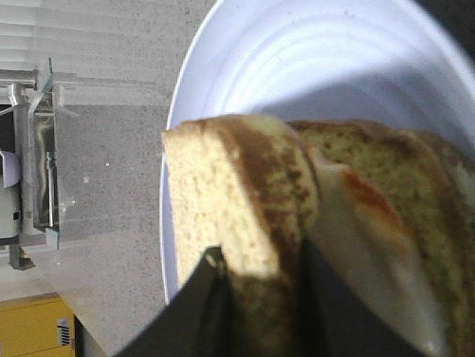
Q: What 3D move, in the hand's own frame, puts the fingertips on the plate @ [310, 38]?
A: right by 0.018 m / up by 0.049 m / forward by 0.083 m
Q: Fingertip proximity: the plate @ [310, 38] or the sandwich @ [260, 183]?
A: the sandwich
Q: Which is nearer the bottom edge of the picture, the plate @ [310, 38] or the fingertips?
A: the fingertips
